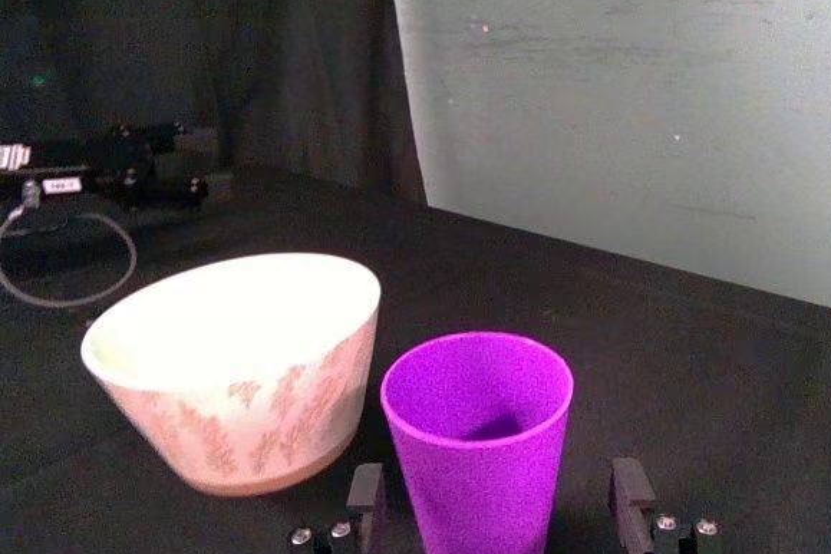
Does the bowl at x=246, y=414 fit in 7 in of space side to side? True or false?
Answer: True
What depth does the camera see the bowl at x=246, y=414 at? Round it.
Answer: Roughly 9 in.
